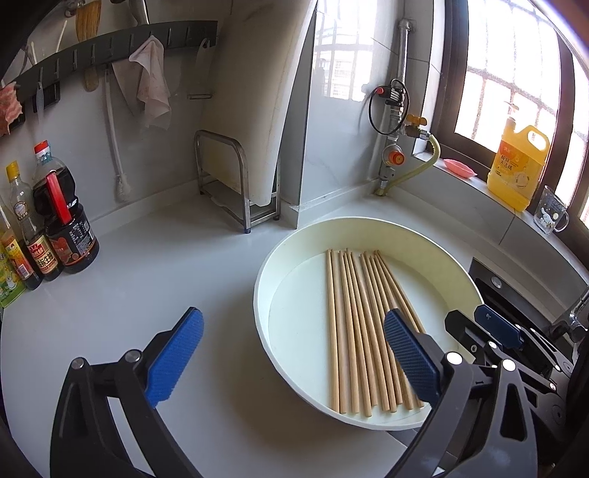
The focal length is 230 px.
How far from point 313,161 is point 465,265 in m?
0.389

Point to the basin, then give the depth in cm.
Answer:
(420, 239), 30.8 cm

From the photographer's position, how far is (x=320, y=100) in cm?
31.1

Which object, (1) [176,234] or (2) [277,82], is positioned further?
(1) [176,234]

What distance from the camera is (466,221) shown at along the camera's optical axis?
43.9 cm

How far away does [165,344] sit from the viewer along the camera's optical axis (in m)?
0.067

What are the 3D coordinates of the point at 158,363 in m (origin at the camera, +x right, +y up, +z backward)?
(-0.045, -0.039, -0.058)

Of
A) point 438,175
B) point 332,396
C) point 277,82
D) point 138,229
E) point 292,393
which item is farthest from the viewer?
point 438,175

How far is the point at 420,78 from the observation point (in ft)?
1.201

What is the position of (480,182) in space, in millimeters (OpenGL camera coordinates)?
(496, 171, -428)

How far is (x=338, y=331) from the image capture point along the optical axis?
0.242m

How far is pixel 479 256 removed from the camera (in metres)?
0.413

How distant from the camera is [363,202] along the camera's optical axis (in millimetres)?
539

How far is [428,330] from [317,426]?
18.4 cm

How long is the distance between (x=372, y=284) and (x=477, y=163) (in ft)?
1.721

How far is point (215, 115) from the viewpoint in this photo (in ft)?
1.214

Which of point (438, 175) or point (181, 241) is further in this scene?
point (438, 175)

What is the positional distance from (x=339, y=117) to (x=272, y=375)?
42.2cm
